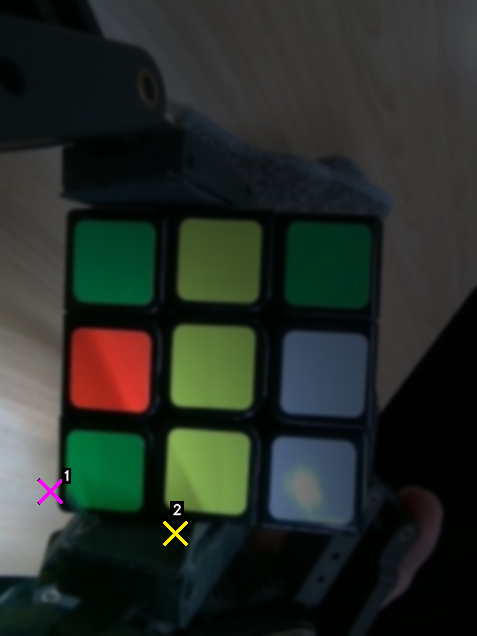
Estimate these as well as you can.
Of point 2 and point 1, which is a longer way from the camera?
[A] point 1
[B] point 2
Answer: [A] point 1
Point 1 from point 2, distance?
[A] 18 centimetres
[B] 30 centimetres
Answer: [A] 18 centimetres
